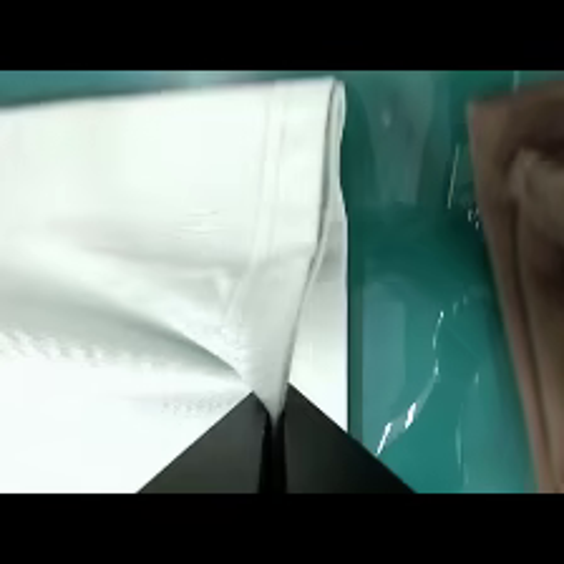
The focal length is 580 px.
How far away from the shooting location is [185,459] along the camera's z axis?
11.6 centimetres

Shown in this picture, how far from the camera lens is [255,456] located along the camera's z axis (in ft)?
0.385

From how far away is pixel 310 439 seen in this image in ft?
0.423

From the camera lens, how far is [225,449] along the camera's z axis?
0.121 m

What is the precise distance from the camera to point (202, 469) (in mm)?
112

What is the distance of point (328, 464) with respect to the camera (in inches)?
4.59

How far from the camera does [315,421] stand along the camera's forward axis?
139mm

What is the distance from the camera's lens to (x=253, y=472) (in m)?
0.111
